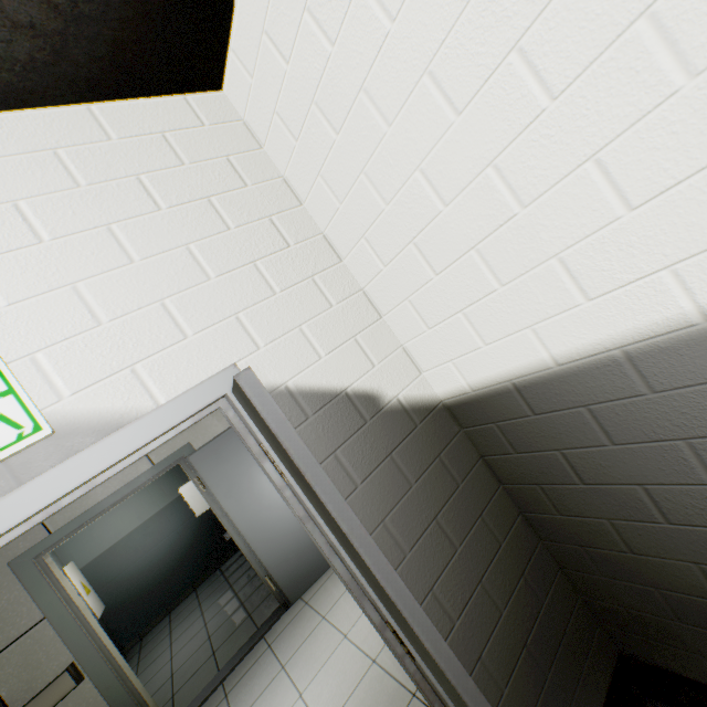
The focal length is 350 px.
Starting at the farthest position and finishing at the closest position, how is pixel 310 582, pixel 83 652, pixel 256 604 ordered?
pixel 256 604 → pixel 310 582 → pixel 83 652

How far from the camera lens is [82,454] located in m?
1.02

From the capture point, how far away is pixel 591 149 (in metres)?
0.87

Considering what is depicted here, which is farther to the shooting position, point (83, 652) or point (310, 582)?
point (310, 582)

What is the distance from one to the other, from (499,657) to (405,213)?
5.96ft

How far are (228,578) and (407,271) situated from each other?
6710mm

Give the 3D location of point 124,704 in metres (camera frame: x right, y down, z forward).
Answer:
(-2.06, 3.15, 3.18)

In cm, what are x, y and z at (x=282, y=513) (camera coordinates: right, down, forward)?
(-83, 186, 412)

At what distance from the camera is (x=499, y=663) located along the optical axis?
144 cm

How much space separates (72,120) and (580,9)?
1.67 metres

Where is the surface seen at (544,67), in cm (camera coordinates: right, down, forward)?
(46, -69, 86)

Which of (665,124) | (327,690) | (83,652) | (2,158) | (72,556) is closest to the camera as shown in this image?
(665,124)

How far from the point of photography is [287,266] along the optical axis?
1568mm

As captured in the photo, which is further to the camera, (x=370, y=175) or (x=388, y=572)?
(x=370, y=175)

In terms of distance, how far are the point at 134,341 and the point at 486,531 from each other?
1.65 metres

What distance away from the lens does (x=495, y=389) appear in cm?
146

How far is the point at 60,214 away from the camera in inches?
48.1

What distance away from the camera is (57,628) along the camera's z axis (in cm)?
314

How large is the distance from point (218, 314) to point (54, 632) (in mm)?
3829

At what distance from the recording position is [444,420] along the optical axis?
1696 millimetres

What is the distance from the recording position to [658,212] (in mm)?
844

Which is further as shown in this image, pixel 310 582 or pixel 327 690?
pixel 310 582

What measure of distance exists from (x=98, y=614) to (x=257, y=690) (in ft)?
12.1
